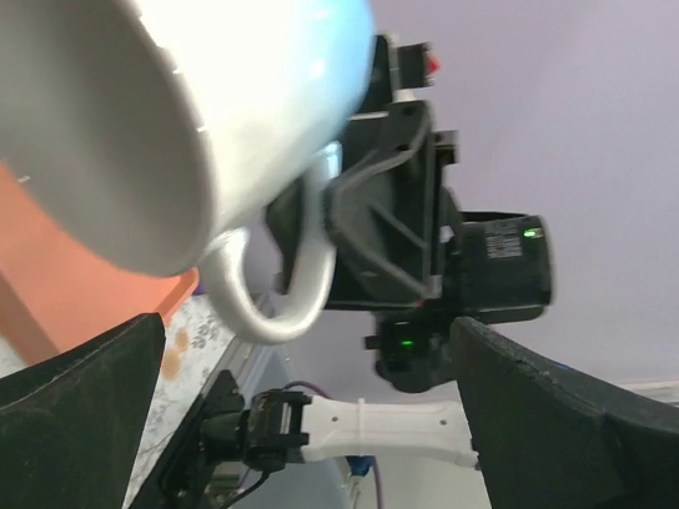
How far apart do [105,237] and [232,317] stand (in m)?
0.044

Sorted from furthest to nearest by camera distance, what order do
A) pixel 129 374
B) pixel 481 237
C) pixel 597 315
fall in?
pixel 597 315 → pixel 481 237 → pixel 129 374

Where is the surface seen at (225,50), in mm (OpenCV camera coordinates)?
(-22, -39, 94)

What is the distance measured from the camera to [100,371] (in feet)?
0.333

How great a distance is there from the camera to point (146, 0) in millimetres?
81

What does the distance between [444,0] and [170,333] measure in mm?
524

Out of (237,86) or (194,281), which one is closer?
(237,86)

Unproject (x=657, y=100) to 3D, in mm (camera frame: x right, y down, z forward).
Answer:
(376, -183, 603)

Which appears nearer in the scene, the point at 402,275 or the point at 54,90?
the point at 54,90

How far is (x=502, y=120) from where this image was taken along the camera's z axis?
0.645m

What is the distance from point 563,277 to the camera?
73.5 cm

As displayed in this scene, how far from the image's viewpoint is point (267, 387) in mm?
800

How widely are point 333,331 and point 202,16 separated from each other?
31.64 inches

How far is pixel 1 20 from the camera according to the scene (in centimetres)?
11.0

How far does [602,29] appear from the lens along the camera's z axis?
57.8 centimetres

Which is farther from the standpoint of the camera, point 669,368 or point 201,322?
point 669,368

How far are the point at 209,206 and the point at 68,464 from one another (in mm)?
57

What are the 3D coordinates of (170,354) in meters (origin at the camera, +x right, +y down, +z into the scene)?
(-0.207, 0.123, 0.584)

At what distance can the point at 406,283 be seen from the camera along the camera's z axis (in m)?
0.193

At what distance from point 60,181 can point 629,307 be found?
796 millimetres

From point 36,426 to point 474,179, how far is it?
66.7 cm

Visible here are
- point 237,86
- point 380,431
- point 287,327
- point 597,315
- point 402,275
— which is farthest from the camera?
point 597,315

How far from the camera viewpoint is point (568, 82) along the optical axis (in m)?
0.611
